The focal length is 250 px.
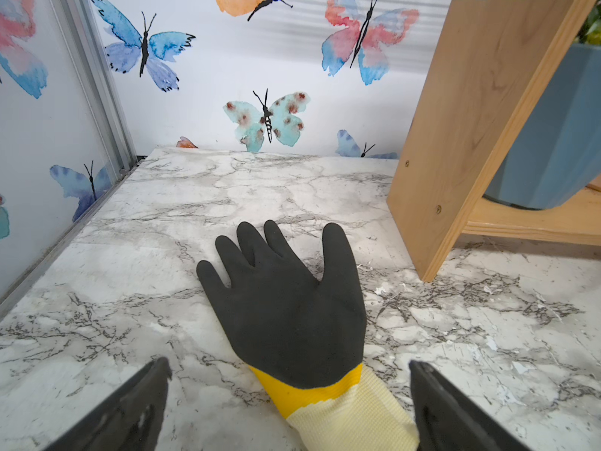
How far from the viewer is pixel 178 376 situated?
0.598ft

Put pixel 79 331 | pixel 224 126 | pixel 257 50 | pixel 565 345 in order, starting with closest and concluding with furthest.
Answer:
pixel 79 331
pixel 565 345
pixel 257 50
pixel 224 126

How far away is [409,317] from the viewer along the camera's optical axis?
0.246m

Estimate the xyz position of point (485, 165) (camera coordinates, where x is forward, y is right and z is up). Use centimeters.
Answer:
(20.2, 14.0, 4.3)

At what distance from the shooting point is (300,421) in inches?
6.18

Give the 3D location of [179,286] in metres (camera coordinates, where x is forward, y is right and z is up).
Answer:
(0.240, -0.118, -0.056)

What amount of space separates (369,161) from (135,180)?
1.331ft

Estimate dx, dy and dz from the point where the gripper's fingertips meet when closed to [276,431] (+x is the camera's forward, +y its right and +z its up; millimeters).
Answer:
(72, -11, -77)

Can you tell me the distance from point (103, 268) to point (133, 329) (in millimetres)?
83

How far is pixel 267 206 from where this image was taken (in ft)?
1.154

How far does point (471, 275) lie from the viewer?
0.968ft

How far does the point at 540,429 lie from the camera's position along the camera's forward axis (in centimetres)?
18.8

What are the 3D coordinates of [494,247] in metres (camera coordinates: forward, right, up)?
(0.335, 0.244, -0.026)

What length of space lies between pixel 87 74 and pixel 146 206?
22.2 centimetres

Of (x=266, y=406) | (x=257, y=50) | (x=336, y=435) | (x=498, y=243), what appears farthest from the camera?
(x=257, y=50)

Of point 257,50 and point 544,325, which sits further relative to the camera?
point 257,50

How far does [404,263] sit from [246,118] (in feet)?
1.146

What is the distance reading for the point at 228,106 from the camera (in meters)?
0.442

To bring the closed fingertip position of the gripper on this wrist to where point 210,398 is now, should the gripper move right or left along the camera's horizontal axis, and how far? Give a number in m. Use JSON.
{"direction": "left", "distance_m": 0.059}

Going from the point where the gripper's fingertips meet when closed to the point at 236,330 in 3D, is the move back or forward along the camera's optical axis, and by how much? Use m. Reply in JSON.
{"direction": "forward", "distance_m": 0.100}

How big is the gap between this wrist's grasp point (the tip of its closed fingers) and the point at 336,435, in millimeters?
93

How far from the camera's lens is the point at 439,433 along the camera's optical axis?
83 millimetres

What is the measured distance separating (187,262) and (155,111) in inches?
12.17

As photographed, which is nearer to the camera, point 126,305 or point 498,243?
point 126,305

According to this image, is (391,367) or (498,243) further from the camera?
(498,243)

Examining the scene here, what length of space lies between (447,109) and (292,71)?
0.877 feet

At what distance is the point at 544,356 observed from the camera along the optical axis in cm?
23.1
